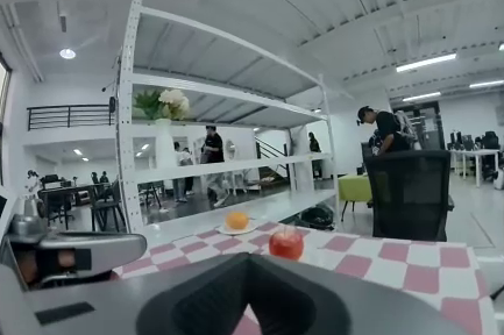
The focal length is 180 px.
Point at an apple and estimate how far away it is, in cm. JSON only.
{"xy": [285, 244], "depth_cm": 36.0}
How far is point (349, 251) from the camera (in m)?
0.38
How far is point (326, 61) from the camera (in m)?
3.03
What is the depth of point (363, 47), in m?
2.52
